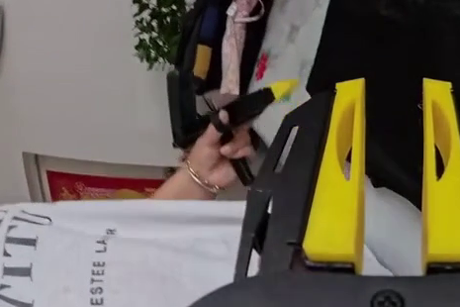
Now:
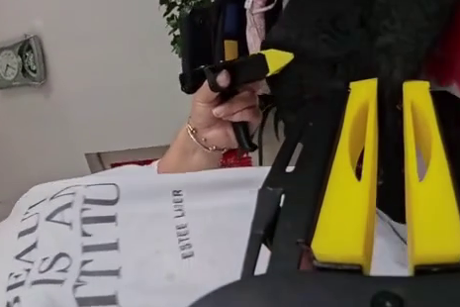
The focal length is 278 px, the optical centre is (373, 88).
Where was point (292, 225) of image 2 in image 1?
on the gripper
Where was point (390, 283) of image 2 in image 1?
on the gripper
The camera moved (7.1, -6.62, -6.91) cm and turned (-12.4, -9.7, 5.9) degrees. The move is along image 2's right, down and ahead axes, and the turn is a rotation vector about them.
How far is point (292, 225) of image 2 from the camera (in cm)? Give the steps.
Match in image 1: it moves with the camera, so can't triangulate
Depth by eye ≈ 6.5 cm
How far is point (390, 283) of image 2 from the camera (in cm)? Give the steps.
Match in image 1: it moves with the camera, so can't triangulate
Depth by eye ≈ 4.7 cm
